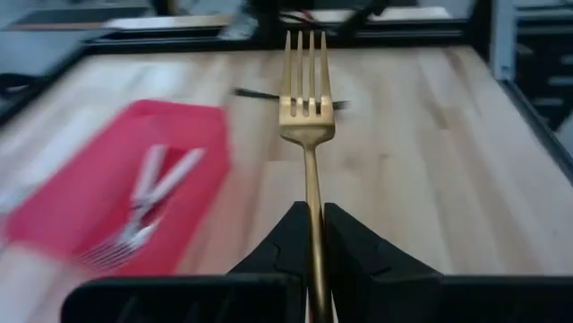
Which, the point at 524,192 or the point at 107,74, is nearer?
the point at 524,192

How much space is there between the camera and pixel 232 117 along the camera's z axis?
0.404 meters

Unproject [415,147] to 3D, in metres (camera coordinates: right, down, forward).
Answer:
(0.149, -0.019, 0.340)

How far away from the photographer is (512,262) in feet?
0.793

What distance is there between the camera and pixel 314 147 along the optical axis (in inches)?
4.95

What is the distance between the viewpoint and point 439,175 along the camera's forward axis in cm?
31.0

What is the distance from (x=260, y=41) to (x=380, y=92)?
246 millimetres

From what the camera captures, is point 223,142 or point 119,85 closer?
point 223,142

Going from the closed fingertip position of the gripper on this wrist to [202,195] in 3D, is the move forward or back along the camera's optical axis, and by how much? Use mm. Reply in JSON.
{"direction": "forward", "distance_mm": 172}

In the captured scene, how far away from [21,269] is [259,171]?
24.2 cm

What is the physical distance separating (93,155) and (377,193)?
0.291 m

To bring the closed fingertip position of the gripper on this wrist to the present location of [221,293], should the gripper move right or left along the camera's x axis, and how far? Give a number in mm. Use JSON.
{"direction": "left", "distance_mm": 18}

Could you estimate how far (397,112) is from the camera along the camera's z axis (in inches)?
15.21

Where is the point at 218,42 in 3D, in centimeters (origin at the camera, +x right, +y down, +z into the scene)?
(-13.0, -22.5, 53.6)

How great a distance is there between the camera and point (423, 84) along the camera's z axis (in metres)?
0.426

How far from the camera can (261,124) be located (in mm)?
390

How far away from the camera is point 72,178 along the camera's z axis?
271 millimetres

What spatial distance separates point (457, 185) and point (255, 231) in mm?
213

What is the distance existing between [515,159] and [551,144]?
0.053 metres

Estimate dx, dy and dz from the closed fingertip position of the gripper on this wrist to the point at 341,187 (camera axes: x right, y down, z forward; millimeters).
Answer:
(46, 5, 200)

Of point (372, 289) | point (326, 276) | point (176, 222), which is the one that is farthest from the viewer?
point (176, 222)

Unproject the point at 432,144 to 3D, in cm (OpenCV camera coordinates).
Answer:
(17.1, -2.4, 34.3)

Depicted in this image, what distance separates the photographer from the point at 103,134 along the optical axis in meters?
0.297

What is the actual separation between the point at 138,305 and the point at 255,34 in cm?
55.5

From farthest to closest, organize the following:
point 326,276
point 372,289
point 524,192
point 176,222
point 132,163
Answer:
point 132,163 → point 524,192 → point 176,222 → point 326,276 → point 372,289

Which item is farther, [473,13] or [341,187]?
[473,13]

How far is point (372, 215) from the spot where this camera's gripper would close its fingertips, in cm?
19.0
